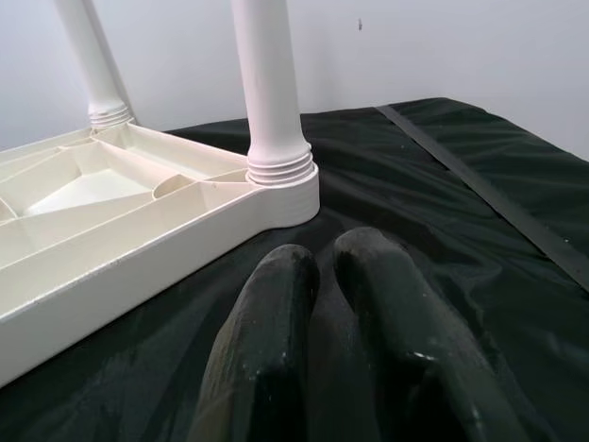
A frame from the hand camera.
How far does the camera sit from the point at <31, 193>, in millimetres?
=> 318 mm
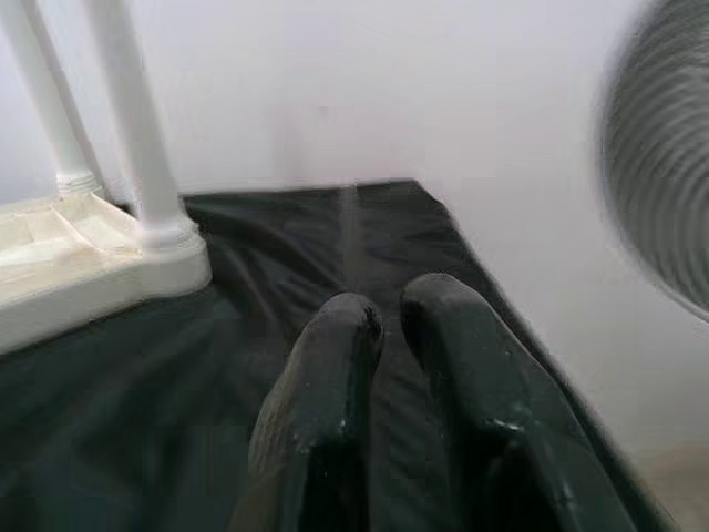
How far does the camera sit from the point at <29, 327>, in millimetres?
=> 268 mm
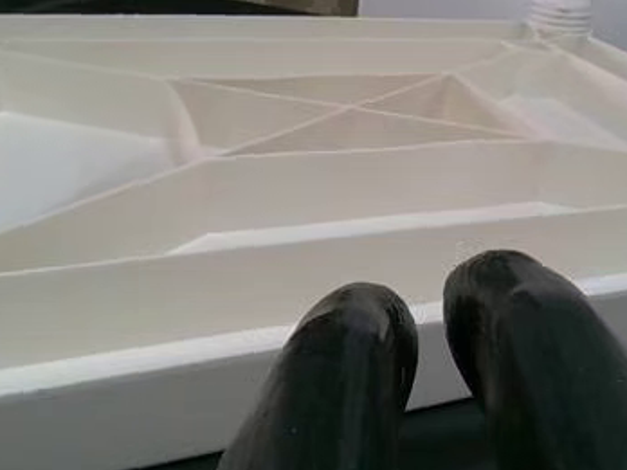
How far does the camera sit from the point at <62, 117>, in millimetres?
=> 303 mm
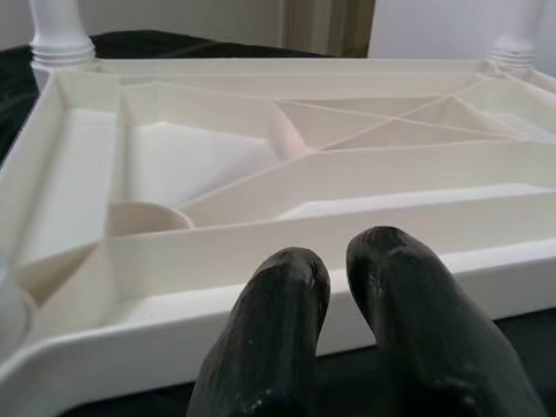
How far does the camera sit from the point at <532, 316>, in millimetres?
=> 187 mm
